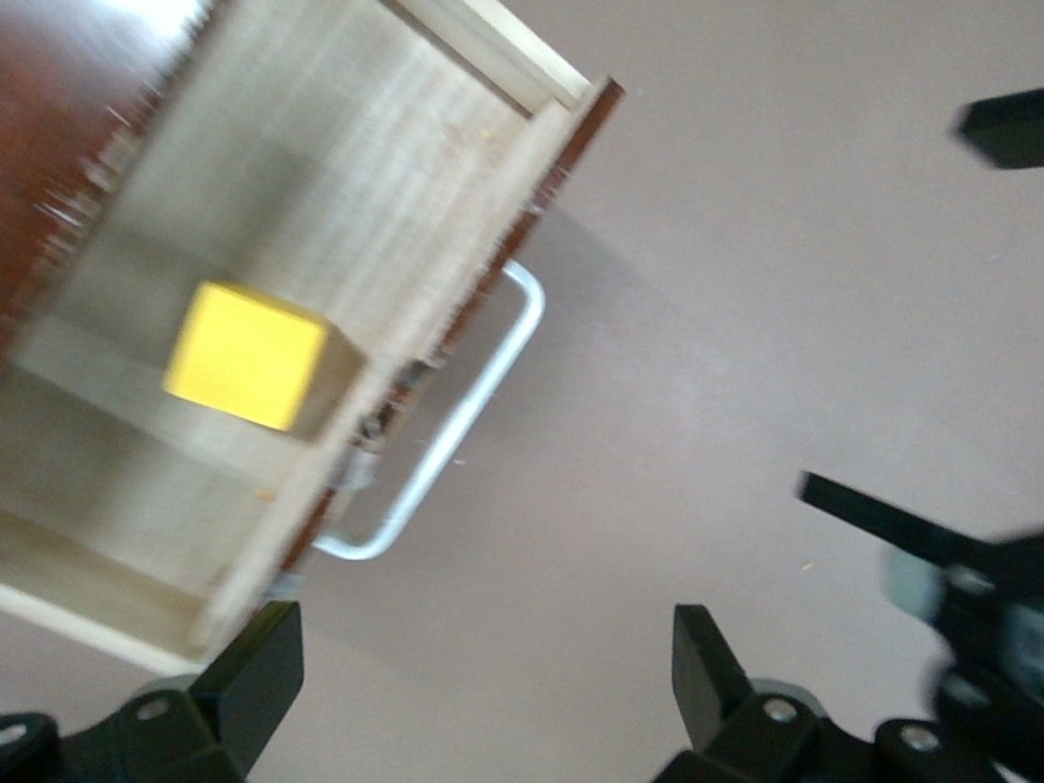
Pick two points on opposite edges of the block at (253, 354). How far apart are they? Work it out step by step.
Real span ≈ 7.7 cm
Opposite edges: (182, 331), (346, 386)
Span in the image = √((346 − 182)² + (386 − 331)²) = 173 px
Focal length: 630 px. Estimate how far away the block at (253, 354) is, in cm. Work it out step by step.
Depth = focal length × real span / span in the image = 630 × 7.7 / 173 = 28.0 cm
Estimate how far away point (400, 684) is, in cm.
48.4
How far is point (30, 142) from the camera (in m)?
0.201
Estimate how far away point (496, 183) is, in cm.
30.3
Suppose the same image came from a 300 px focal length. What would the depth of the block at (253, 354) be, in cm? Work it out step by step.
Depth = focal length × real span / span in the image = 300 × 7.7 / 173 = 13.4 cm
